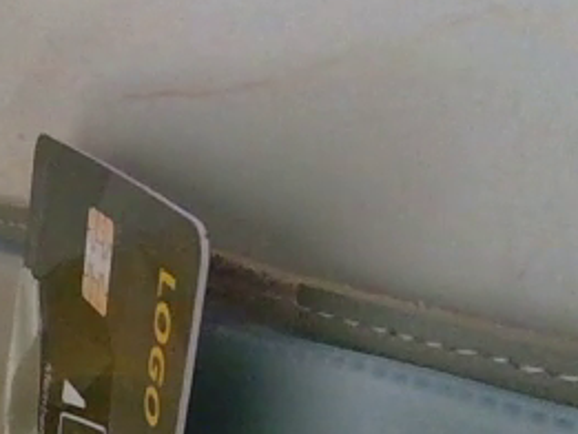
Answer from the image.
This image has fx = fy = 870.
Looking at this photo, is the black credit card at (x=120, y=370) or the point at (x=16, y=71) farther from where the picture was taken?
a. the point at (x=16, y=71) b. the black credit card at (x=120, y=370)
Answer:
a
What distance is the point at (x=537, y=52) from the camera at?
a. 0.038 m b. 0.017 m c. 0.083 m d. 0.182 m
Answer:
c
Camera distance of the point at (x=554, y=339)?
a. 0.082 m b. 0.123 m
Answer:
a
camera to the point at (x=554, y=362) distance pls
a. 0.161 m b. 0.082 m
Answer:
b
